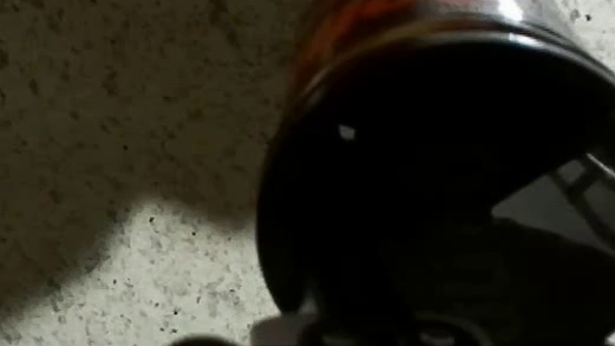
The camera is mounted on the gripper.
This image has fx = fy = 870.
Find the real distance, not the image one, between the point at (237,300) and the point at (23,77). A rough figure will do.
6 in
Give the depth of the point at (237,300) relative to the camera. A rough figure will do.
17 in
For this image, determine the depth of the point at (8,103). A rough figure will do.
15 in
